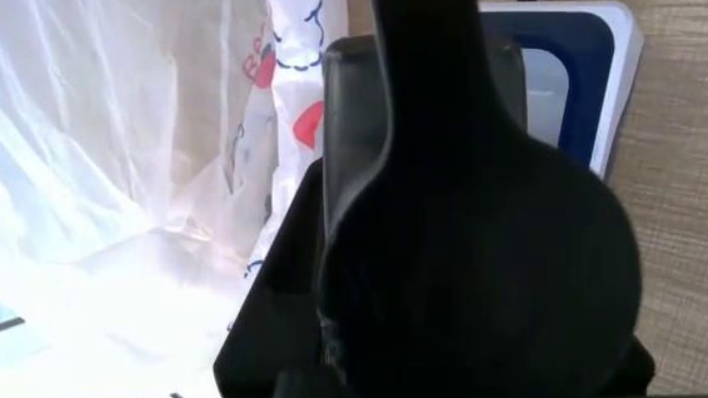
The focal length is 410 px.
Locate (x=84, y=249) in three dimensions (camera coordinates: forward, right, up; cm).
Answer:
(26.1, -16.9, -3.2)

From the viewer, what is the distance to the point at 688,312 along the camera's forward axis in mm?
173

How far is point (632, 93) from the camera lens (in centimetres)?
17.1

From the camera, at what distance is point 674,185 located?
0.553 feet

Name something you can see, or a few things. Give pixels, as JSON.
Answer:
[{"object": "dark packet", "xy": [468, 217]}]

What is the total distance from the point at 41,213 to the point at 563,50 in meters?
0.280

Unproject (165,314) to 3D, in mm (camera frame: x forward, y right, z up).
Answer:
(290, -131, -80)

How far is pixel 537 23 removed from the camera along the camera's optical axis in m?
0.136

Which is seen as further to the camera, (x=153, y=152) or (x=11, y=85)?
(x=153, y=152)

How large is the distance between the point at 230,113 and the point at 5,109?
13.2cm

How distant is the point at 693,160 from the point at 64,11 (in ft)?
1.182

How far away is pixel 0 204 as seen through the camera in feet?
0.724

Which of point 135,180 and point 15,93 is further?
point 135,180

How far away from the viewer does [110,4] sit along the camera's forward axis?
285mm

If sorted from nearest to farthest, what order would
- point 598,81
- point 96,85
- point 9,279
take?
point 598,81
point 9,279
point 96,85

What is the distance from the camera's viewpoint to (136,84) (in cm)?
31.6

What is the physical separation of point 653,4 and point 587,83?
6.3cm

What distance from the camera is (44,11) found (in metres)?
0.259
